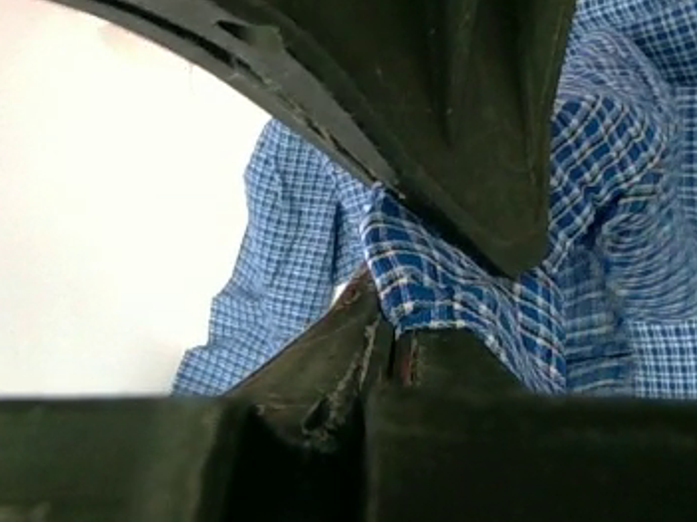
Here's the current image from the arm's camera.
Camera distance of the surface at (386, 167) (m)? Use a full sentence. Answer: The picture puts the surface at (386, 167) at a depth of 0.124 m.
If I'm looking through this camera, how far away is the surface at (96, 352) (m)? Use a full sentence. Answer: Along the camera's viewing axis, the surface at (96, 352) is 0.609 m out.
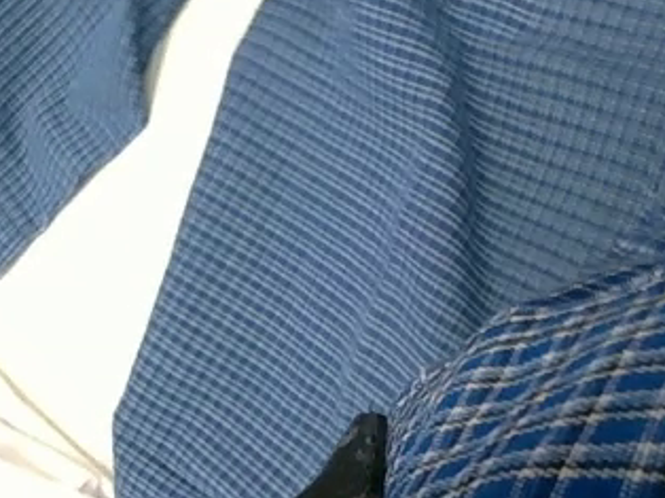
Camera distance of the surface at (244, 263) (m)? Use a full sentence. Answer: The picture puts the surface at (244, 263) at a depth of 0.447 m.
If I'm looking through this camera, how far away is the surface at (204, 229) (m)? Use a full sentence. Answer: Along the camera's viewing axis, the surface at (204, 229) is 0.453 m out.
